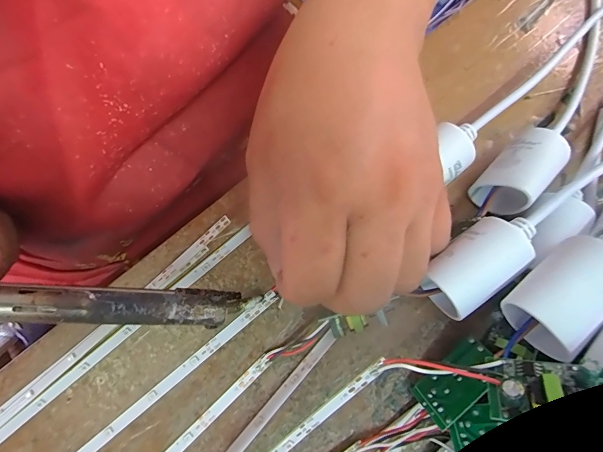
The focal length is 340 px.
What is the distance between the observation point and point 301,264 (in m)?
0.124

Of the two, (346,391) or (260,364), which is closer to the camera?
(346,391)

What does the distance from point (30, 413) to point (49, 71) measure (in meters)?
0.160

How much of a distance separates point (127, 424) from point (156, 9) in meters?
0.199

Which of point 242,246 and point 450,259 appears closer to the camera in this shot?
point 450,259

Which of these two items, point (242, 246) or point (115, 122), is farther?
point (242, 246)

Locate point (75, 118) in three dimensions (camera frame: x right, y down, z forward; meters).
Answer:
(-0.099, -0.047, 0.149)

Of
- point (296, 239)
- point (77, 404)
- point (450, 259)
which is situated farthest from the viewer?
point (77, 404)

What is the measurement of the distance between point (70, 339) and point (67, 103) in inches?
4.64

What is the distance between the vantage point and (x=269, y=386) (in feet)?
0.557

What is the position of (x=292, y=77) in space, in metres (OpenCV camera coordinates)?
(-0.003, -0.055, 0.125)

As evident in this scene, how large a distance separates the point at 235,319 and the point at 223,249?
3.8 centimetres

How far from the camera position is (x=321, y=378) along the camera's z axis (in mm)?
170

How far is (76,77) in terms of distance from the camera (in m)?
0.139

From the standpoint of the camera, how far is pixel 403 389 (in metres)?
0.168

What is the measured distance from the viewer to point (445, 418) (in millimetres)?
146

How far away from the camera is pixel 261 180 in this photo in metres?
0.146

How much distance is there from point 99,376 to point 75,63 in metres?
0.146

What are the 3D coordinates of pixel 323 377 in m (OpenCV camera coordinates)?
(0.011, 0.076, 0.170)

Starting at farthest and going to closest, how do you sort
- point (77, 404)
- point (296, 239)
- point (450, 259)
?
point (77, 404) > point (450, 259) > point (296, 239)

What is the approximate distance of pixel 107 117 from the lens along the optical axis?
15.4 centimetres

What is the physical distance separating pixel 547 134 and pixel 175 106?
0.635 feet

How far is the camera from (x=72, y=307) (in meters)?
0.128
